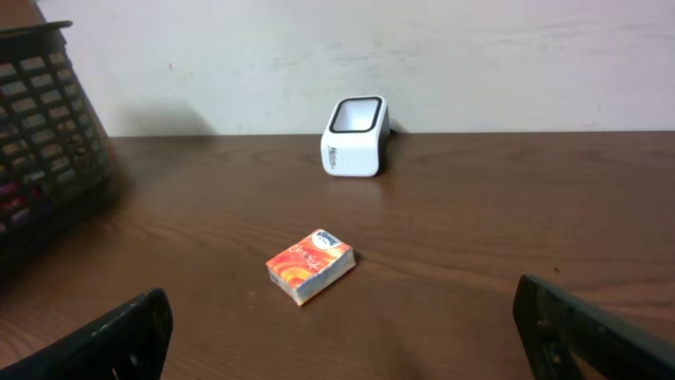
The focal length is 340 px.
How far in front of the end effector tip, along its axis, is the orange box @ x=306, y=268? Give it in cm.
approximately 19.0 centimetres
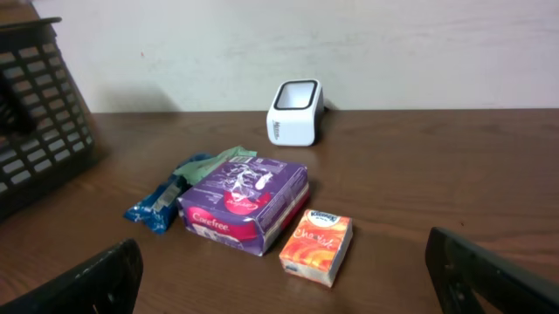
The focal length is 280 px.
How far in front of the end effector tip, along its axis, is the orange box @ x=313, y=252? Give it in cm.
approximately 13.7 centimetres
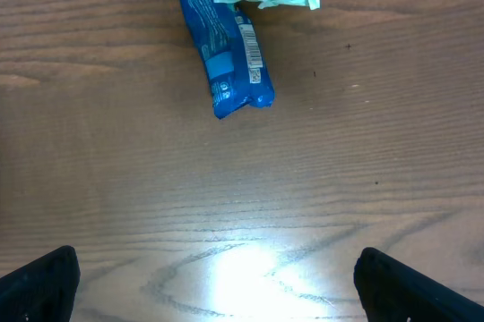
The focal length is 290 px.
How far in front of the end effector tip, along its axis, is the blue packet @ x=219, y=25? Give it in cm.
approximately 18.7 centimetres
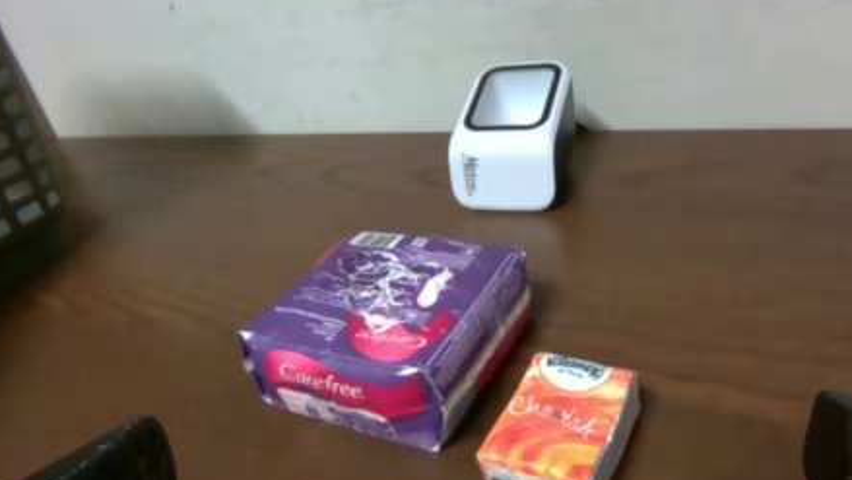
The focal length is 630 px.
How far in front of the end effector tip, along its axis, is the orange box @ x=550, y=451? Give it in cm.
approximately 13.5 centimetres
